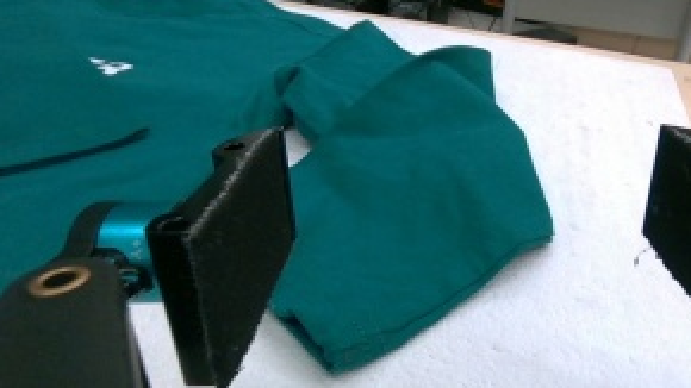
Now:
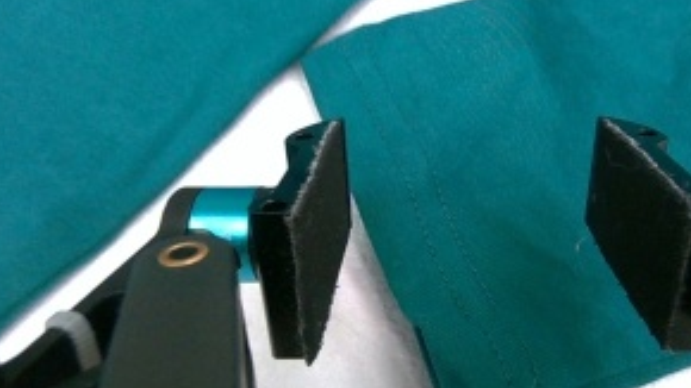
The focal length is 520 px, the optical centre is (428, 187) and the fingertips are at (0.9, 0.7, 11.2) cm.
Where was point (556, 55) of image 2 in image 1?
[343, 183]
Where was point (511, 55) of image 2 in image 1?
[316, 191]
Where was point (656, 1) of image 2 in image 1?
[390, 146]
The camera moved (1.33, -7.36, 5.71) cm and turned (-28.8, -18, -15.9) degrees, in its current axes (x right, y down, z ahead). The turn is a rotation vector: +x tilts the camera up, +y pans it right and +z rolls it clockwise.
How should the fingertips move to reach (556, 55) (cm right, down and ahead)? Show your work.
In image 1: (343, 183)
Lens distortion: small
Corrected for the turn = (343, 183) rotated by (28.8, 18, 15.9) degrees = (555, -106)
Shift in y = -106 - 55 = -161 px
Pixels from centre = -106 - 187 = -293 px
Depth = (focal length * move down - pixels from centre * move ahead) / shift = (520 * (-7.36) - (-293) * 5.71) / (-161) = (-3827.2 - (-1673.03)) / (-161) = -2154.17 / (-161) = 13.4 cm
Right of the camera = (x - centre x) * depth / focal length = (556 - 428) * 13.4 / 520 = 3.3 cm
Down from the camera = (y - centre y) * depth / focal length = (55 - 187) * 13.4 / 520 = -3.4 cm
From the fingertips = (right, down, depth) - fingertips = (3.3, -3.4, 13.4) - (0.9, 0.7, 11.2) = (2.4, -4.1, 2.2) cm
Between the fingers? no
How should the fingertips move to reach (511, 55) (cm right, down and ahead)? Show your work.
In image 1: (316, 191)
Lens distortion: small
Corrected for the turn = (316, 191) rotated by (28.8, 18, 15.9) degrees = (523, -102)
Shift in y = -102 - 55 = -157 px
Pixels from centre = -102 - 187 = -289 px
Depth = (focal length * move down - pixels from centre * move ahead) / shift = (520 * (-7.36) - (-289) * 5.71) / (-157) = (-3827.2 - (-1650.19)) / (-157) = -2177.01 / (-157) = 13.9 cm
Right of the camera = (x - centre x) * depth / focal length = (511 - 428) * 13.9 / 520 = 2.2 cm
Down from the camera = (y - centre y) * depth / focal length = (55 - 187) * 13.9 / 520 = -3.5 cm
From the fingertips = (right, down, depth) - fingertips = (2.2, -3.5, 13.9) - (0.9, 0.7, 11.2) = (1.3, -4.2, 2.7) cm
Between the fingers? no
